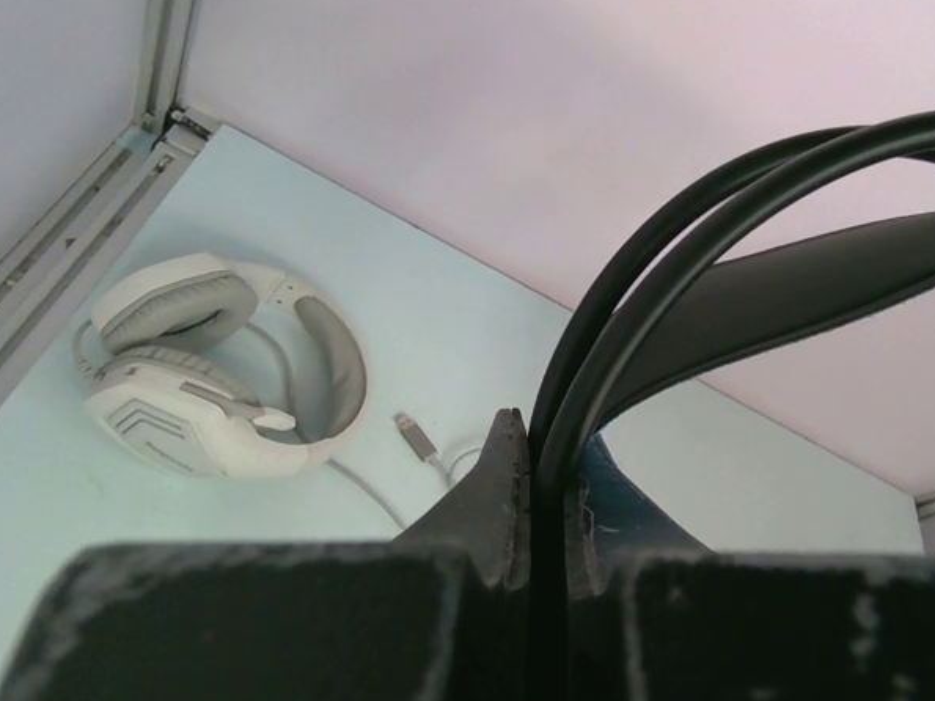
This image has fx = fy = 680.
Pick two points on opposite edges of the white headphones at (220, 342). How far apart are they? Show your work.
Actual span ≈ 16.3 cm
Edge pixels: (220, 258), (220, 475)
Apparent span = 475 − 258 = 217 px
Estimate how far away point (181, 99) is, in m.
0.682
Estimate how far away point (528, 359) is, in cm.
76.9
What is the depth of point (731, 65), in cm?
58.1
